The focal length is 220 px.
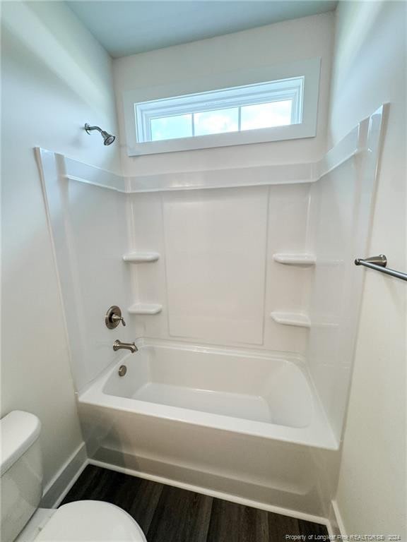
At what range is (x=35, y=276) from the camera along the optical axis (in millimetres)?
1037

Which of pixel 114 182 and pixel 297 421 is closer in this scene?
pixel 297 421

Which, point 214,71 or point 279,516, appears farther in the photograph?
point 214,71

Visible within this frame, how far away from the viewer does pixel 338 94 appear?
3.76 ft

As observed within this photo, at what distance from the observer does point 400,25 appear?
2.12 feet

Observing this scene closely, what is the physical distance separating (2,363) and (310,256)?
1.73 meters

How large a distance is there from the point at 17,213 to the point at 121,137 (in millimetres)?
1044

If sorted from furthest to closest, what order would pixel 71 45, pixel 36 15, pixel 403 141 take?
pixel 71 45
pixel 36 15
pixel 403 141

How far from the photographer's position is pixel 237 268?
64.6 inches

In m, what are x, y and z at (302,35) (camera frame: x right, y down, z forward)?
(0.57, -1.37, 1.27)

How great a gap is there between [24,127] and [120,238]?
818mm

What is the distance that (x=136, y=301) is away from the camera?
1889 millimetres

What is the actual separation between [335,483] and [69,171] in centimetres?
203

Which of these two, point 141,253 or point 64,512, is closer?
point 64,512

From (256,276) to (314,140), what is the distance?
952 mm

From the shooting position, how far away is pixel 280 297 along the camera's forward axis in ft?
5.30

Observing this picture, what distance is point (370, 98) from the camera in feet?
2.67

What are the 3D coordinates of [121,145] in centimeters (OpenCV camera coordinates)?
(-62, -95, 165)

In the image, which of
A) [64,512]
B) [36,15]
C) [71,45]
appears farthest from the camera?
[71,45]

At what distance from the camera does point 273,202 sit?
4.93 ft

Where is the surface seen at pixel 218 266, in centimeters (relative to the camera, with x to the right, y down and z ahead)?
(12, -3, 167)

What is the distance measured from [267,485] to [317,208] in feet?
5.12

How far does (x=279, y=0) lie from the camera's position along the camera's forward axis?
1.13 metres
